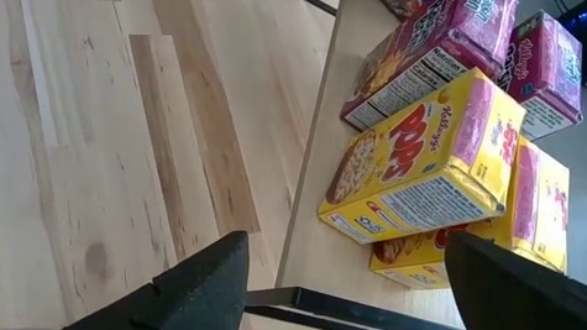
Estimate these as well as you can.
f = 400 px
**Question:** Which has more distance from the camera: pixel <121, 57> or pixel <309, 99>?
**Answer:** pixel <309, 99>

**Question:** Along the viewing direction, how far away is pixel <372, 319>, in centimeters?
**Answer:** 24.3 centimetres

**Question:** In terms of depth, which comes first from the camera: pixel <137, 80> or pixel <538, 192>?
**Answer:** pixel <538, 192>

